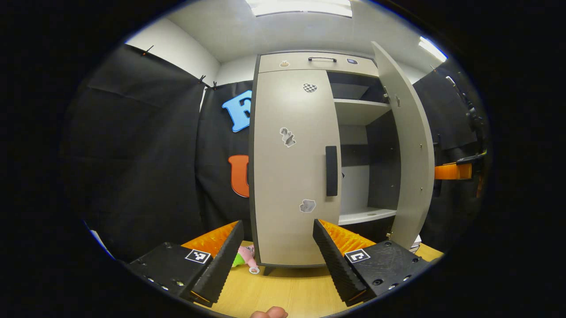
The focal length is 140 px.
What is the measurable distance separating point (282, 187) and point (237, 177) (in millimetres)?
565

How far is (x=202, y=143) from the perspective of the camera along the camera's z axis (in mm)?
876

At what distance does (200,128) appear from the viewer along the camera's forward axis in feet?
2.896

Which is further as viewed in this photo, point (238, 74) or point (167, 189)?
point (238, 74)

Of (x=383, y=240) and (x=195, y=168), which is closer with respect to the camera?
(x=383, y=240)

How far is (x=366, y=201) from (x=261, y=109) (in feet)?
2.281

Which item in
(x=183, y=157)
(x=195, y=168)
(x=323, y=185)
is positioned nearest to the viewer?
(x=323, y=185)

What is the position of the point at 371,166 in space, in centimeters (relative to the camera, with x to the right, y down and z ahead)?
(44.3, 2.9, 60.0)

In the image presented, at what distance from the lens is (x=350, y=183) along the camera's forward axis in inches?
25.22

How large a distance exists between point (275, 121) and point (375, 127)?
47.0cm

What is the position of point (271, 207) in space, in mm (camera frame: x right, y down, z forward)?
(-31, 149, 385)

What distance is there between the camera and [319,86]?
0.387 metres

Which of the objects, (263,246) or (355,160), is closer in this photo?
(263,246)

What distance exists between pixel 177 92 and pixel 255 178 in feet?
2.841

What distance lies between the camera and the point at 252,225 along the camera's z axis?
1.276 ft

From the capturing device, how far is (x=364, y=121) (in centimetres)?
56.8

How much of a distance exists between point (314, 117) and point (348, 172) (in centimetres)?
40.7

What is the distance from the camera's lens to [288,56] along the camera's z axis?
1.357 feet

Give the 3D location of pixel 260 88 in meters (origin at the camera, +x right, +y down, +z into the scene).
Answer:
(-0.071, -0.274, 0.410)

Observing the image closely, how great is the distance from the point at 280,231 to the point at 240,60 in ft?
7.141

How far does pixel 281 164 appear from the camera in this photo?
38.9cm

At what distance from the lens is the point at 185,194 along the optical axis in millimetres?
714

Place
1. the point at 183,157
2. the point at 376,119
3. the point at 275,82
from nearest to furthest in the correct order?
the point at 275,82, the point at 376,119, the point at 183,157
